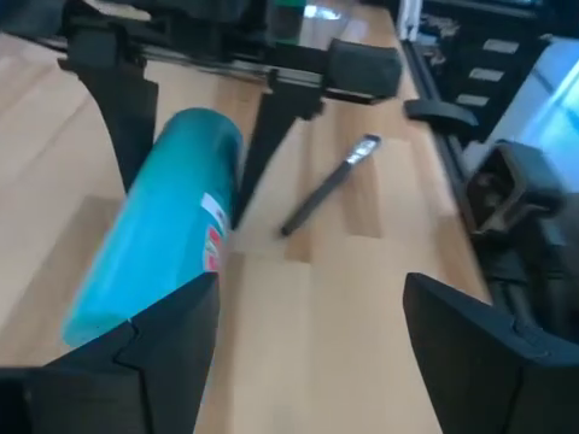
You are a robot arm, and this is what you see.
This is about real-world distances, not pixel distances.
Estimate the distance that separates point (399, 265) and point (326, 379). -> 83 millimeters
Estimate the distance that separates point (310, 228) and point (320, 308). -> 55 millimeters
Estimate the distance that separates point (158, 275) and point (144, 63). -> 126 millimeters
